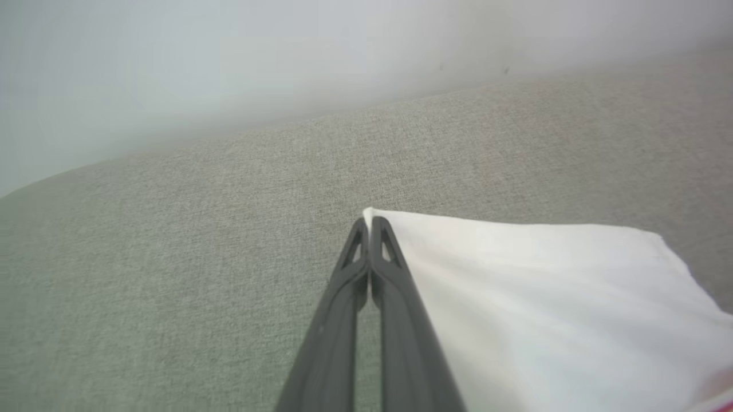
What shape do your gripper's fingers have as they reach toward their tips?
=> They are long and taper to narrow tips that come together.
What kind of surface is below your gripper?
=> It's a grey surface with a fine, fabric-like texture.
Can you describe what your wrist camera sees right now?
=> My dark grey gripper fingers point up from the bottom of the view, with their tips together at the corner of a white cloth-like item. It lies on a grey textured surface, and a bit of pinkish red shows at the lower right edge. Behind the surface is a pale, blurry background.
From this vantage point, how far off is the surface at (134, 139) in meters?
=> 0.33 m or so.
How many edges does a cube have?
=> A cube has twelve edges.
